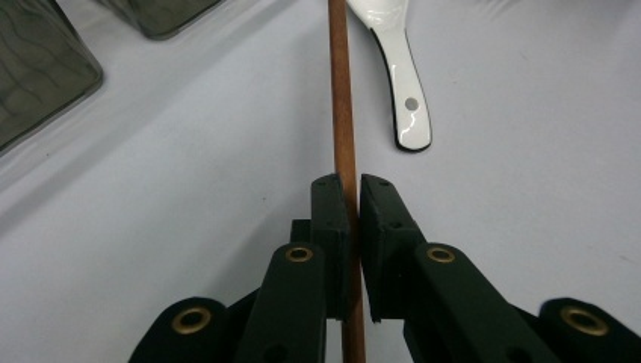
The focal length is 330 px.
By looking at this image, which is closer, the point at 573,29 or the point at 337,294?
the point at 337,294

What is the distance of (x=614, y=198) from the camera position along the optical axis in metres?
0.148

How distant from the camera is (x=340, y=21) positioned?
141mm

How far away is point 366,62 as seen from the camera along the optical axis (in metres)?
0.173

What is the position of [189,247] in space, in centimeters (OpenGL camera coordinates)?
(-5.0, -2.5, -12.6)

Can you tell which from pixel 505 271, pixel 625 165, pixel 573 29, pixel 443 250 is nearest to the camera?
pixel 443 250

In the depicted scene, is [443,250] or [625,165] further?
[625,165]

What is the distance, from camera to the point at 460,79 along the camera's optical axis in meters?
0.172

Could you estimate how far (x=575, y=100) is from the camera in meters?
0.172

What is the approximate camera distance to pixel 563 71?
0.592 feet

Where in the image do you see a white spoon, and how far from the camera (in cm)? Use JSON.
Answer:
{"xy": [401, 83], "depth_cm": 15.1}

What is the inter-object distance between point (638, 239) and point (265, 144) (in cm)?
16.7

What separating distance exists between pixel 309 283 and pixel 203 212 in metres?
0.084

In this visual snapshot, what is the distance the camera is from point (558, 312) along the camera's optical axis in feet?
0.186

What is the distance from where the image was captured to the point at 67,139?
0.465ft

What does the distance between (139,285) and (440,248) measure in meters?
0.106

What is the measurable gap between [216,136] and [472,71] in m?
0.137

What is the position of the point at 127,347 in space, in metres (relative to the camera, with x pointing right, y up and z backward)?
(-0.065, -0.056, -0.110)
